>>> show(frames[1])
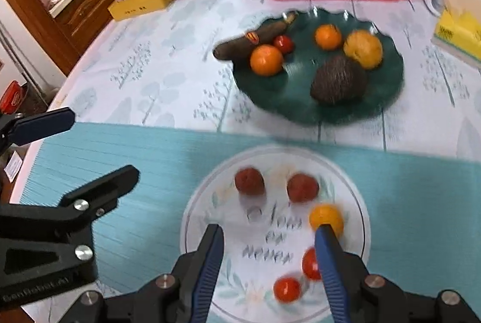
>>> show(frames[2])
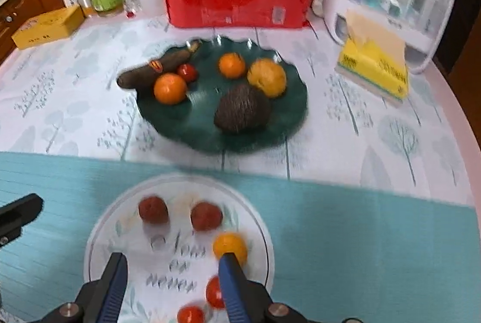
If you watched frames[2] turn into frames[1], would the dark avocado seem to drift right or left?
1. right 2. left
1. right
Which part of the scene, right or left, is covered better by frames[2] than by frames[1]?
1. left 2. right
2. right
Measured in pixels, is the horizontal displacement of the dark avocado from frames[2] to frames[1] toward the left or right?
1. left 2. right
2. right
